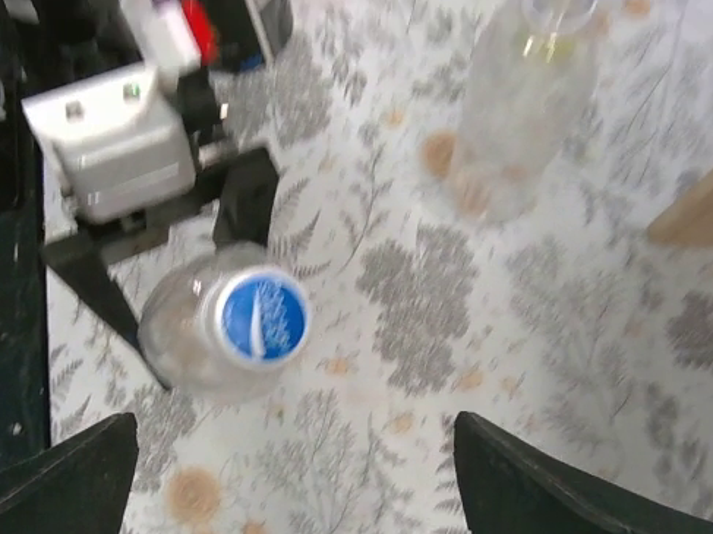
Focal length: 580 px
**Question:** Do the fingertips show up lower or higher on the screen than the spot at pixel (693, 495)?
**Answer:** higher

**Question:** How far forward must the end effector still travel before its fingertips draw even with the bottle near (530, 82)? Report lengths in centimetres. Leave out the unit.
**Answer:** 20.2

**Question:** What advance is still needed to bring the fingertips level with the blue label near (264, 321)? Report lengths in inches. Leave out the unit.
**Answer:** 1.2

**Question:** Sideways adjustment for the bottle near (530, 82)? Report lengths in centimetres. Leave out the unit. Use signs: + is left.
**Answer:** -11.5

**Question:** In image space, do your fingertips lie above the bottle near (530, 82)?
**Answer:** no

